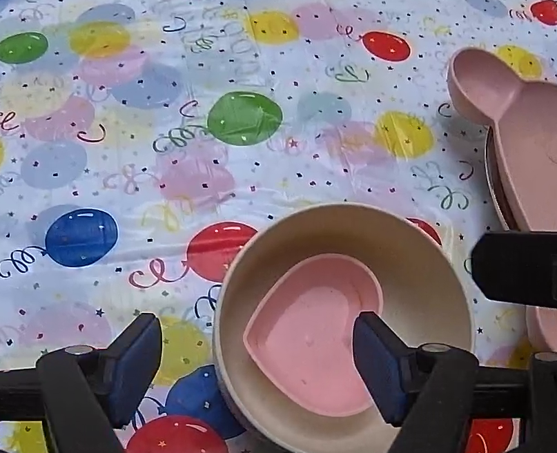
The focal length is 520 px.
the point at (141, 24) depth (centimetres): 38
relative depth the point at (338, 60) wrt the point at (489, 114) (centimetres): 7
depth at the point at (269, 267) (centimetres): 23
